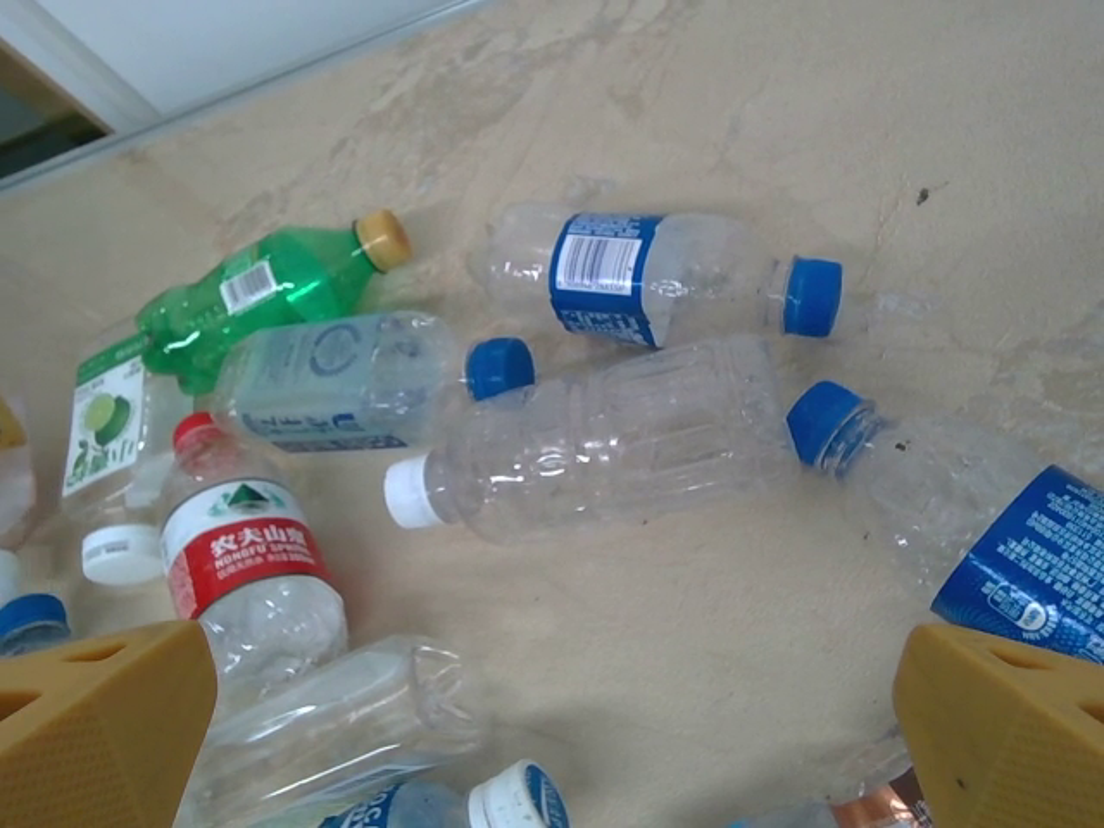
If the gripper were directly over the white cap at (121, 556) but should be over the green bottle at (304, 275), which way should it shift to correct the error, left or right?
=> right
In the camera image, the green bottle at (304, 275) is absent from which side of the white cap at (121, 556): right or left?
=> left
